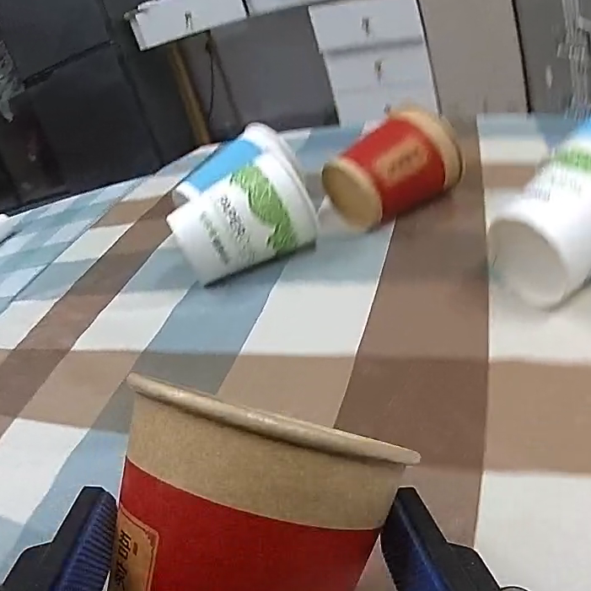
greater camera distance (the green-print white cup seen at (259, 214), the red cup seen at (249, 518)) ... The green-print white cup
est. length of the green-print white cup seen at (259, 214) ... 9 cm
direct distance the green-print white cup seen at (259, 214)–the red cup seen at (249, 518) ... 25 cm
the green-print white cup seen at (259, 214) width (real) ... 6 cm
